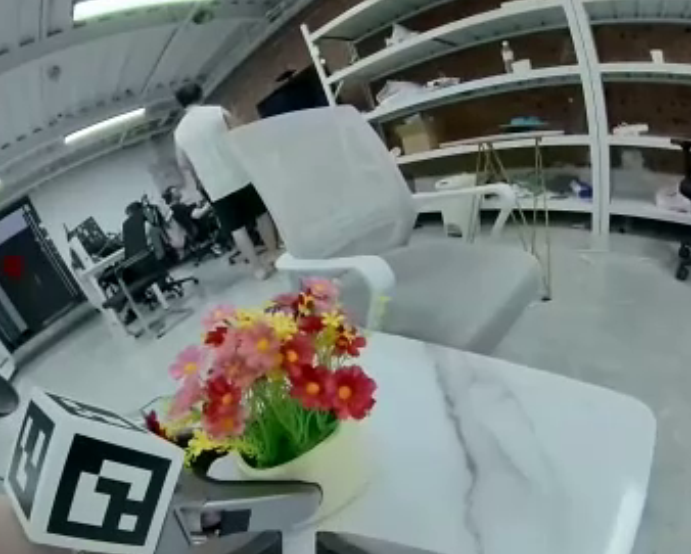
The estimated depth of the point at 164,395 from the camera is 133.0 cm.
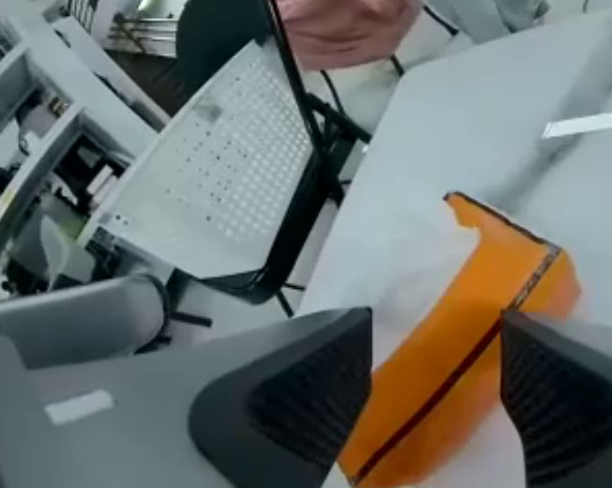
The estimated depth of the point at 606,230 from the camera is 14.3 cm.
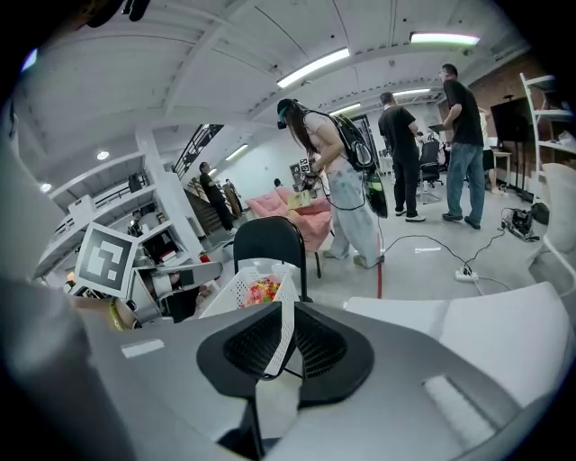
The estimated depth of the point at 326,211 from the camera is 140.4 cm.
